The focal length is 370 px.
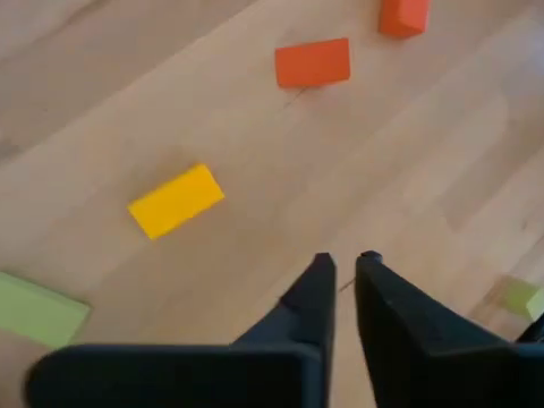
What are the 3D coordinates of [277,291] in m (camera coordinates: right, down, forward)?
(0.005, 0.075, 0.315)

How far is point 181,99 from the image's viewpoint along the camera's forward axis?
0.270 m

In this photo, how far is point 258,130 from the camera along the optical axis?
29.2 cm

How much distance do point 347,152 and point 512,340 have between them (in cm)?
34.1

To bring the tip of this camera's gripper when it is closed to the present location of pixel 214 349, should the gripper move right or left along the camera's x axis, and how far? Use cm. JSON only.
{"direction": "left", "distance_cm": 2.6}

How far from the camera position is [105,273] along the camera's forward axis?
10.53 inches

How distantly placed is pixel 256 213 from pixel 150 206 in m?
0.082

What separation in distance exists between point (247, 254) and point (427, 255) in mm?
193

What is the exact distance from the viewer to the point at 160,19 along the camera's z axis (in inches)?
10.18

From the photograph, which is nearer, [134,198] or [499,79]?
[134,198]

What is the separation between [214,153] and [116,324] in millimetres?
143

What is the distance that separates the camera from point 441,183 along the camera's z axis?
14.21 inches

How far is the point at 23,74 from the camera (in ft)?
0.779

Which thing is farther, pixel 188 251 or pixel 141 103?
pixel 188 251

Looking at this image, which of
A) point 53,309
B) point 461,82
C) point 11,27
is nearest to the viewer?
point 11,27

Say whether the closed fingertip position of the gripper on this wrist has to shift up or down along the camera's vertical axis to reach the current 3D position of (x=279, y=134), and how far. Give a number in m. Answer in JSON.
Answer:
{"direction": "up", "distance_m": 0.076}

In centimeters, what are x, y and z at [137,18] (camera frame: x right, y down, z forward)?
(-8.9, -12.4, 25.4)

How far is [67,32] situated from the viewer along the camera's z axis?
0.242 metres

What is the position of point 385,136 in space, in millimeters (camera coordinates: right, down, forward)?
(105, -62, 332)

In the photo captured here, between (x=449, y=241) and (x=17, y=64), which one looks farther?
(x=449, y=241)

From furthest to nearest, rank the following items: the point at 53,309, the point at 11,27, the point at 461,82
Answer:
the point at 461,82, the point at 53,309, the point at 11,27

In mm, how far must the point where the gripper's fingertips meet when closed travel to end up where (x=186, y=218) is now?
179

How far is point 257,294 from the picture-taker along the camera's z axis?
12.16 inches

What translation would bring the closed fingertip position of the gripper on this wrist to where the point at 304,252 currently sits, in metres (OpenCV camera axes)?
(0.009, 0.022, 0.211)

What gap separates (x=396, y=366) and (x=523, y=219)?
1.450 feet

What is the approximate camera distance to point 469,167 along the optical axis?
1.218 ft

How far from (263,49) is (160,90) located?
84 mm
